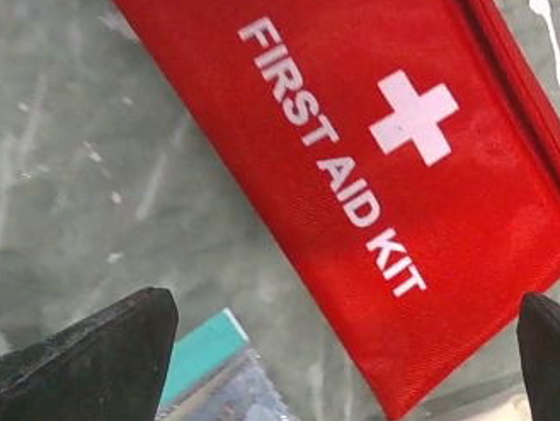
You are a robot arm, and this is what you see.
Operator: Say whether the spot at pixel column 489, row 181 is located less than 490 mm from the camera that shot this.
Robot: Yes
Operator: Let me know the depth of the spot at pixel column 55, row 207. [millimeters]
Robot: 239 mm
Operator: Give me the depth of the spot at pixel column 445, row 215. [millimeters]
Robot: 250 mm
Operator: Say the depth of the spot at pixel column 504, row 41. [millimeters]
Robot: 261 mm
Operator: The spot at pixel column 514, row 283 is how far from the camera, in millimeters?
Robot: 257 mm
